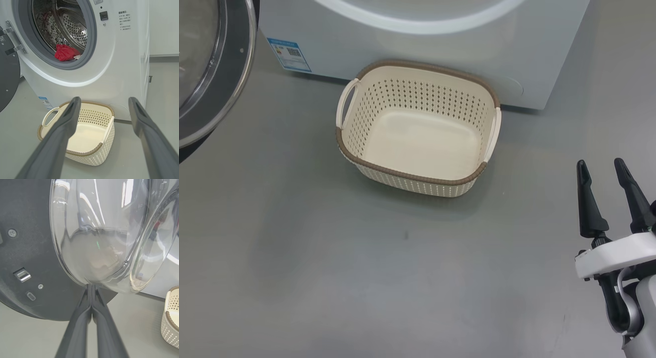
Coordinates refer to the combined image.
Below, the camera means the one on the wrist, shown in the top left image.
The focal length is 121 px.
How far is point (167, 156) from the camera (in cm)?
6.1
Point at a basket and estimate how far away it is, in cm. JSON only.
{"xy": [94, 159], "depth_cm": 40.4}
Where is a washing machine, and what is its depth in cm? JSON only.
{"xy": [114, 64], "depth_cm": 38.9}
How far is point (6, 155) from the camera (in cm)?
58.3
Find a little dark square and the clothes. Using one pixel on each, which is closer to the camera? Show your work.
Little dark square: at (103, 15), depth ≈ 32.5 cm
Clothes: at (65, 52), depth ≈ 52.1 cm
Compare the depths: 32.5 < 52.1
Answer: little dark square
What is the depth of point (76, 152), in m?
0.386
